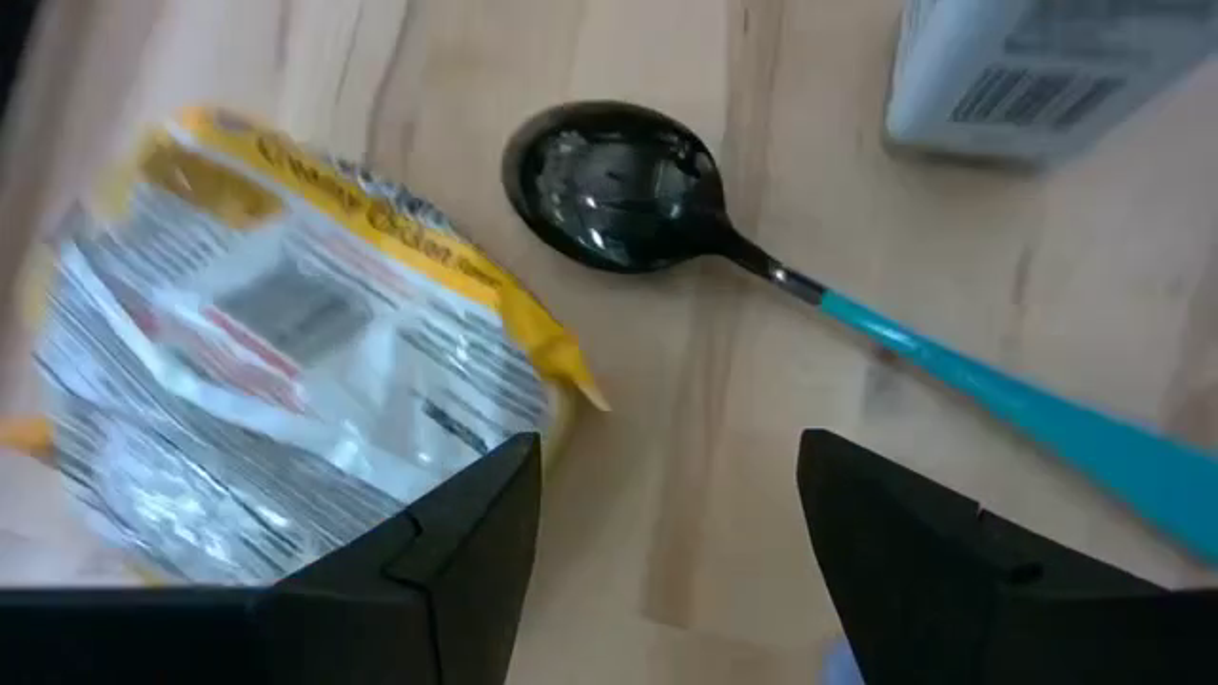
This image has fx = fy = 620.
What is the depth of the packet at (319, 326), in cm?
14.3
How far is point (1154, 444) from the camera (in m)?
0.128
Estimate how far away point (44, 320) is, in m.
0.144
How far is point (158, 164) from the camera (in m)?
0.150
